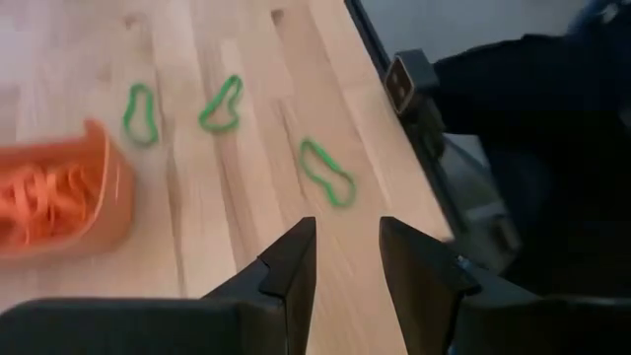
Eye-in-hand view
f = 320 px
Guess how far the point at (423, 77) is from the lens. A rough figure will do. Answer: Roughly 0.28 m.
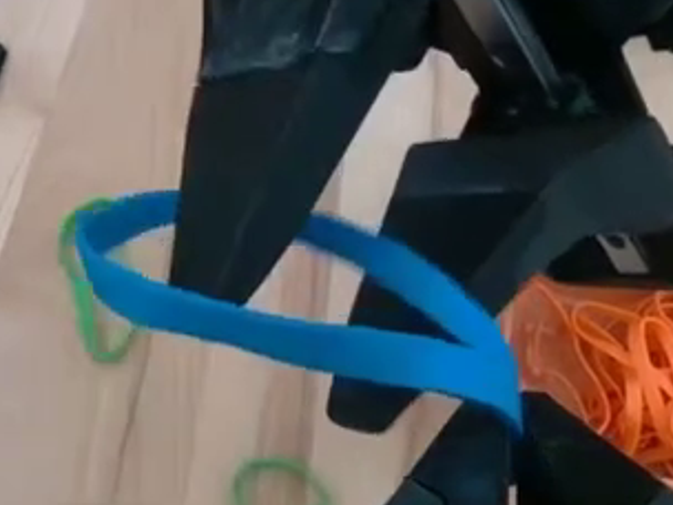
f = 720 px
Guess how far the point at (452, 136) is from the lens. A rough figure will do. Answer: Roughly 0.37 m.
